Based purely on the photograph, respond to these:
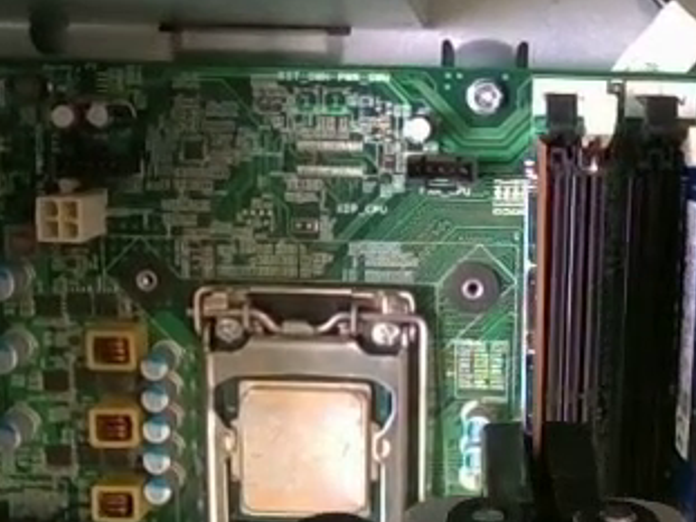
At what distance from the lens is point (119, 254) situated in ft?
0.69

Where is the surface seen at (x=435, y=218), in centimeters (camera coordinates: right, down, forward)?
(2.0, -1.0, 20.0)

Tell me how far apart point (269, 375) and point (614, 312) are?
0.08 metres

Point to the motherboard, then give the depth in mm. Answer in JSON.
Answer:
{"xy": [312, 184], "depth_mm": 202}

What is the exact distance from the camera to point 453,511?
0.408 ft

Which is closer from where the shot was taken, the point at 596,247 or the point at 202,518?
the point at 596,247

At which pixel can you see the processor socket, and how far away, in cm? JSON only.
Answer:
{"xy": [298, 442], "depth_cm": 20.8}

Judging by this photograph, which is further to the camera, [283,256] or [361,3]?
[283,256]

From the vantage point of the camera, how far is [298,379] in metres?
0.21

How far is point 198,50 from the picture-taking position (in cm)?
20.5

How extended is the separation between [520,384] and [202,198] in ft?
0.28

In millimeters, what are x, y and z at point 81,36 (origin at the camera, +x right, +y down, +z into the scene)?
(-60, -51, 209)

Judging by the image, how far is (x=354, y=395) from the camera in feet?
0.67

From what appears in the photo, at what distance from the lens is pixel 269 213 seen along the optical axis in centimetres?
20.5

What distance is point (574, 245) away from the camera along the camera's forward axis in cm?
18.4

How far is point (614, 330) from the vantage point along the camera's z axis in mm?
188

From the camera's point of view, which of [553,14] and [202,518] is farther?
[202,518]

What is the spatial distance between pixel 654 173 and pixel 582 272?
0.085ft

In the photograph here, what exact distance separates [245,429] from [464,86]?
0.09 meters
